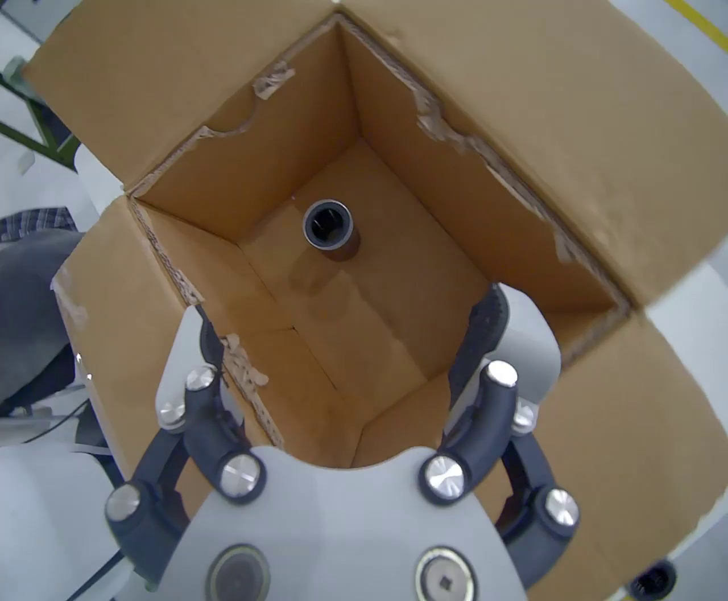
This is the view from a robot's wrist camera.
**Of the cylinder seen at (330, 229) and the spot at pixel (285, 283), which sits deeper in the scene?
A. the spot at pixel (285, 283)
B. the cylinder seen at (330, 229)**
A.

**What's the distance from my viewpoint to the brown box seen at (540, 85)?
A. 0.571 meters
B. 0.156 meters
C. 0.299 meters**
B.

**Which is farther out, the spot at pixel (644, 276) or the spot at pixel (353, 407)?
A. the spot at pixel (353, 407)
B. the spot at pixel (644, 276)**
A.

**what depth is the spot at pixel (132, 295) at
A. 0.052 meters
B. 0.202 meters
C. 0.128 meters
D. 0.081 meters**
B.

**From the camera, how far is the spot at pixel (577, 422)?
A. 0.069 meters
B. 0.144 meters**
B.

